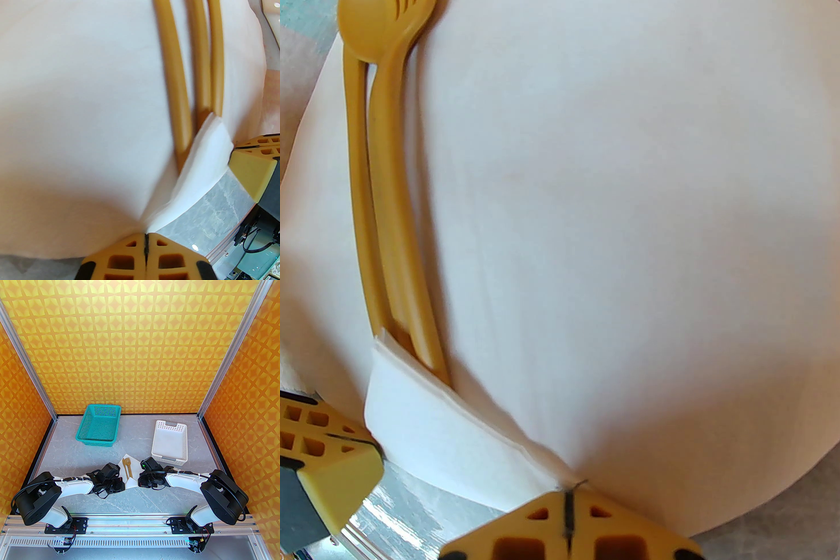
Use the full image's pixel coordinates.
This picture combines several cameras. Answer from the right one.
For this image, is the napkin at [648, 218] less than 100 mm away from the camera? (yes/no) yes
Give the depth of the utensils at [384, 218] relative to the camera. 88 mm
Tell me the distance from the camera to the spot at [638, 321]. 70 mm
